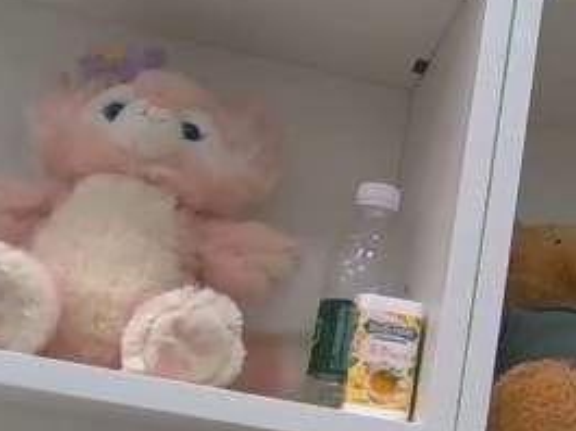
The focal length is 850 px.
[request] Depth to pixel (570, 29), please.
[reply] approx. 651 millimeters
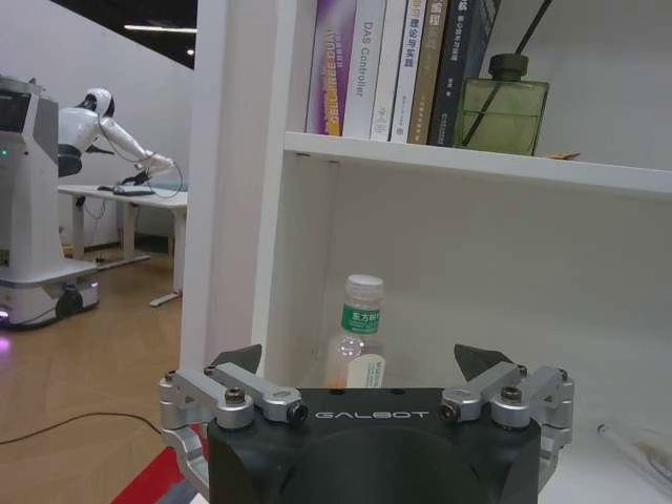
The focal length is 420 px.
[request] Depth to pixel (469, 147), please.
[reply] approx. 477 millimeters
